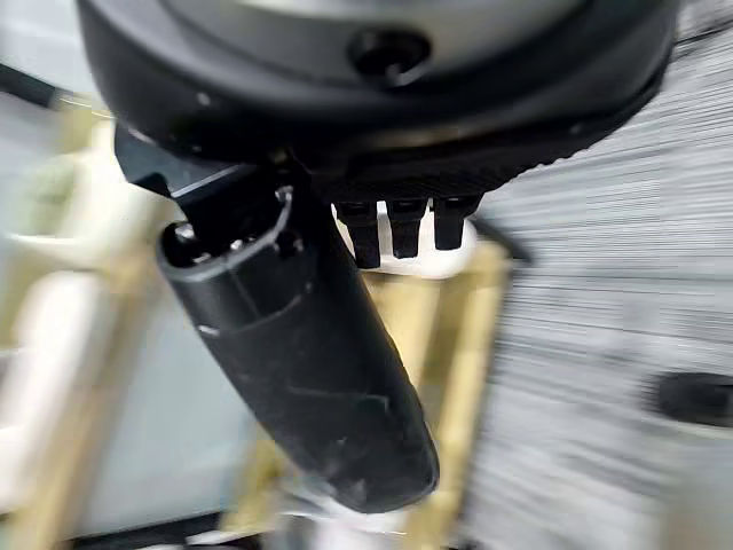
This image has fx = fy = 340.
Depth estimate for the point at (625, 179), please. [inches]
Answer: 23.9
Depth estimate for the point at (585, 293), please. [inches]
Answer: 24.3
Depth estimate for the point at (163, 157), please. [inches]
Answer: 2.4
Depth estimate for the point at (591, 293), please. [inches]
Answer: 24.0
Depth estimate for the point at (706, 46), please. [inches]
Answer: 21.6
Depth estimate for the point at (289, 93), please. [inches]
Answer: 1.8
